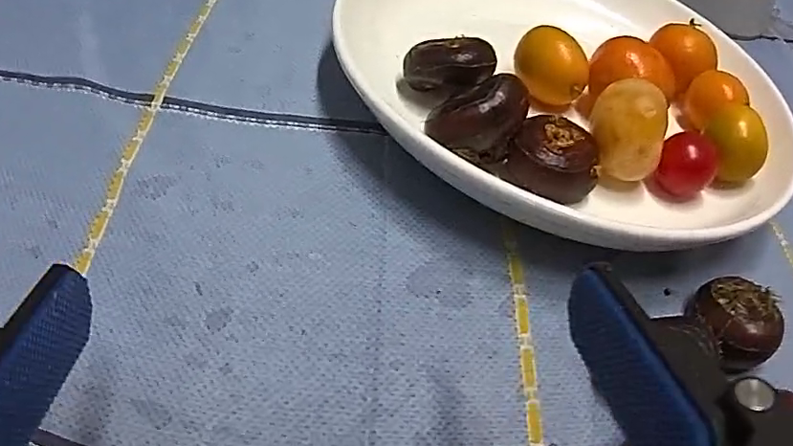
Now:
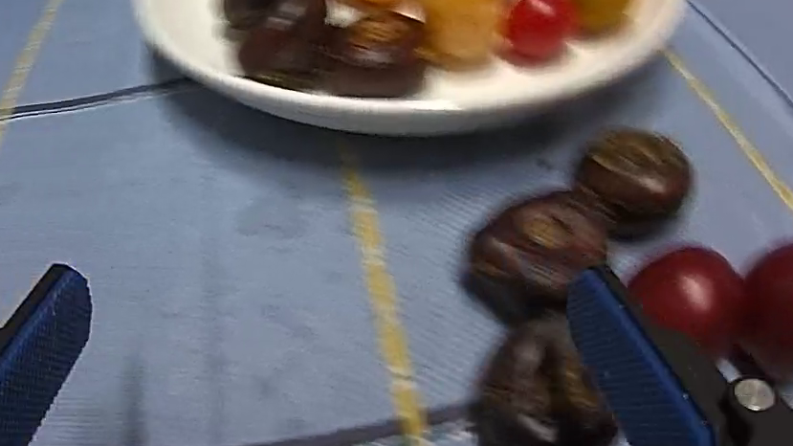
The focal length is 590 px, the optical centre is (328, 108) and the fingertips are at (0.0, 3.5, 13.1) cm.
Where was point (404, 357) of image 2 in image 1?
[540, 435]
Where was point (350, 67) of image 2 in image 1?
[531, 162]
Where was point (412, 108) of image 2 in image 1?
[574, 215]
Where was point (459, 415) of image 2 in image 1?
out of view
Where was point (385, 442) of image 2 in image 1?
out of view
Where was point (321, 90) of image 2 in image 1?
[499, 175]
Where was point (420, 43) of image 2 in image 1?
[595, 159]
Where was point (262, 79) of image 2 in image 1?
[452, 150]
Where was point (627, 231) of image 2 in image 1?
[725, 364]
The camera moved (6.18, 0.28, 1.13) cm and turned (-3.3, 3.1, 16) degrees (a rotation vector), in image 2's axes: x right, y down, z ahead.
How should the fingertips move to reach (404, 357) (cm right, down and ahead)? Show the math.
Match in image 1: (540, 435)
Lens distortion: too large to triangulate
Depth ≈ 15.4 cm
Right of the camera ≈ 2.1 cm
Down from the camera ≈ 7.0 cm
From the fingertips = (right, down, depth) - fingertips = (2.1, 7.0, 15.4) - (0.0, 3.5, 13.1) = (2.1, 3.5, 2.3) cm
If I closed now, would that point be between the fingertips? no
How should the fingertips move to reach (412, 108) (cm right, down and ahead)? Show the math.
Match in image 1: (574, 215)
Lens distortion: too large to triangulate
Depth ≈ 17.5 cm
Right of the camera = (x - centre x) * depth / focal length = (412 - 328) * 17.5 / 590 = 2.5 cm
Down from the camera = (y - centre y) * depth / focal length = (108 - 108) * 17.5 / 590 = 0.0 cm
From the fingertips = (right, down, depth) - fingertips = (2.5, 0.0, 17.5) - (0.0, 3.5, 13.1) = (2.5, -3.5, 4.4) cm
If I closed now, would that point be between the fingertips? no
